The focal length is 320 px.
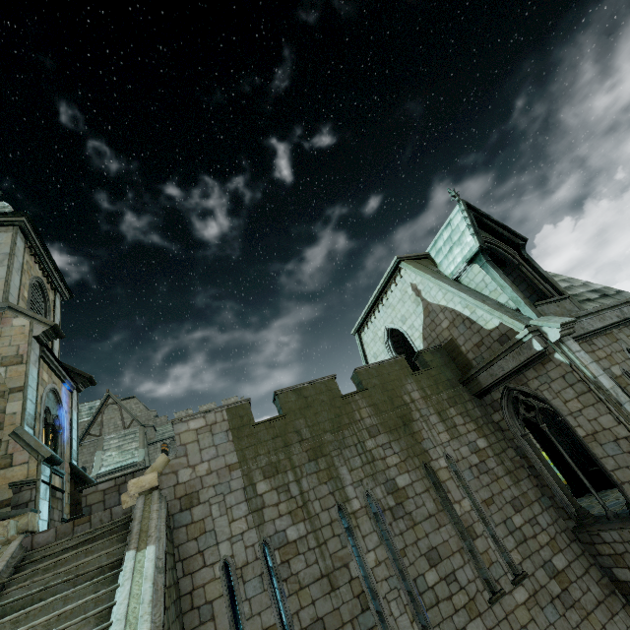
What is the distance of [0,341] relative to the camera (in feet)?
35.2

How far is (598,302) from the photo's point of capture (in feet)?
40.1

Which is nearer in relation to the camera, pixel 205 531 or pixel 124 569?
pixel 124 569

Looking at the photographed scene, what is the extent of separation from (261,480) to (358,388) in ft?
15.6

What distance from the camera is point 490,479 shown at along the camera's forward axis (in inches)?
415

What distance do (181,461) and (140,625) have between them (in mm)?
4359

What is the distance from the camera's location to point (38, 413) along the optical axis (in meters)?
10.7

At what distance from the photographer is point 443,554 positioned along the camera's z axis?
29.1 feet

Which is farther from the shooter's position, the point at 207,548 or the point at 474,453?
the point at 474,453

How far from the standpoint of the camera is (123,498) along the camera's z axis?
26.0ft

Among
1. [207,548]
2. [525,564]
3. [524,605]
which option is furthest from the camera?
[525,564]

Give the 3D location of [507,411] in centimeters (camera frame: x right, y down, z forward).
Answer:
(703, 354, 1151)

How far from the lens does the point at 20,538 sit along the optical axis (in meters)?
7.05

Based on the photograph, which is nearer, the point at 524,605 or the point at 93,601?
the point at 93,601

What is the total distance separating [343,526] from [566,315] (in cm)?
1017

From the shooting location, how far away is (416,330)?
49.0 feet

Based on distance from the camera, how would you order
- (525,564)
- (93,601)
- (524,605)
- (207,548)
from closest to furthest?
(93,601) < (207,548) < (524,605) < (525,564)

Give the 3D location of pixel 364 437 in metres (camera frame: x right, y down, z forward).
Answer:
(1.64, 4.04, 10.38)

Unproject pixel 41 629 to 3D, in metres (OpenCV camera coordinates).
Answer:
(-4.35, 5.00, 5.01)

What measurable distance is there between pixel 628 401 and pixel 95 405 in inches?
1929

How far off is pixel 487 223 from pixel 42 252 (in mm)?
20679

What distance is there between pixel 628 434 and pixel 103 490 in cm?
1596

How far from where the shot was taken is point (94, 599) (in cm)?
534
